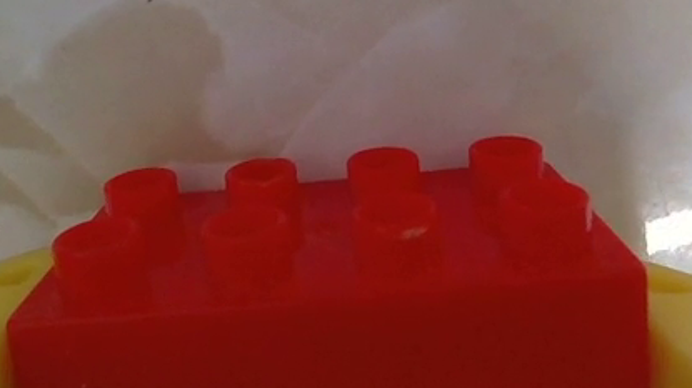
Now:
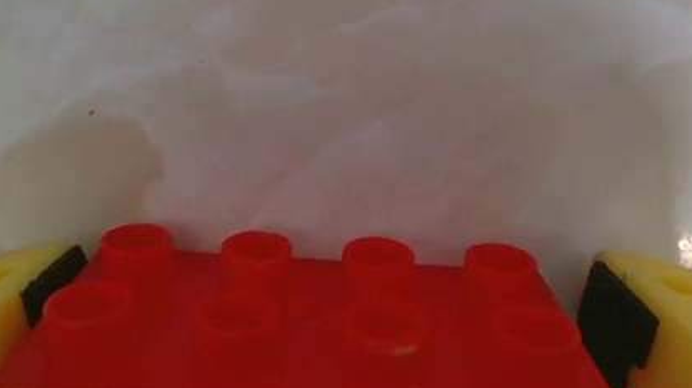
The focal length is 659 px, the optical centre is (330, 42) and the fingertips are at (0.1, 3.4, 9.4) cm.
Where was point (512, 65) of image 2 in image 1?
out of view
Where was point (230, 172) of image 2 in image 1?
[290, 61]
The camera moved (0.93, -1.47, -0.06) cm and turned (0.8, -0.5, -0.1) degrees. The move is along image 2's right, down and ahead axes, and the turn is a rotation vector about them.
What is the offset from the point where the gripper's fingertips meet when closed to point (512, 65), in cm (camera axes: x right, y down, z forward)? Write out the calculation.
Same point in image 1: out of view, so can't triangulate
Depth ≈ 9.0 cm
Right of the camera = (x - centre x) × depth / focal length = (512 - 330) × 9.0 / 659 = 2.5 cm
Down from the camera = (y - centre y) × depth / focal length = (65 - 42) × 9.0 / 659 = 0.3 cm
From the fingertips = (right, down, depth) - fingertips = (2.5, 0.3, 9.0) - (0.1, 3.4, 9.4) = (2.4, -3.1, -0.4) cm
Would the fingertips close on that exact spot? no
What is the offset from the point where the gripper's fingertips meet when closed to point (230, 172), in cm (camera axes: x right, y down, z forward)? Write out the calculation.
Same point in image 1: (290, 61)
Lens distortion: small
Without the rotation = (290, 61) rotated by (-0.8, 0.5, 0.1) degrees = (296, 70)
Disparity in y = 70 - 172 = -102 px
Pixels from centre = 70 - 42 = 28 px
Depth = (focal length × move down - pixels from centre × move ahead) / disparity = (659 × (-1.47) - 28 × (-0.06)) / (-102) = (-968.73 - (-1.68)) / (-102) = -967.05 / (-102) = 9.5 cm
Right of the camera = (x - centre x) × depth / focal length = (230 - 330) × 9.5 / 659 = -1.4 cm
Down from the camera = (y - centre y) × depth / focal length = (172 - 42) × 9.5 / 659 = 1.9 cm
From the fingertips = (right, down, depth) - fingertips = (-1.4, 1.9, 9.5) - (0.1, 3.4, 9.4) = (-1.5, -1.5, 0.1) cm
Would the fingertips close on that exact spot? maybe
